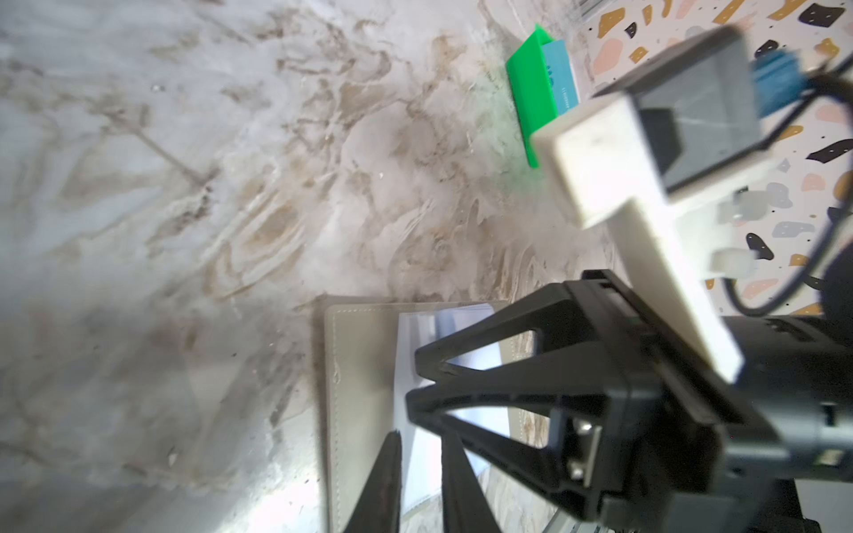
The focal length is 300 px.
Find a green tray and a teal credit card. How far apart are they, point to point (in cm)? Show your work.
Green tray: at (525, 65), depth ≈ 30.8 cm
Teal credit card: at (555, 52), depth ≈ 31.2 cm
Offset in the image plane ≈ 3.6 cm
Depth offset = 31.2 - 30.8 = 0.4 cm
Distance = √(offset in the image plane² + depth offset²) = √(3.6² + 0.4²) = 3.6 cm
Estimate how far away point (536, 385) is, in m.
0.105
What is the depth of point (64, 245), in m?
0.092
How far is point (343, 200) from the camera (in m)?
0.162
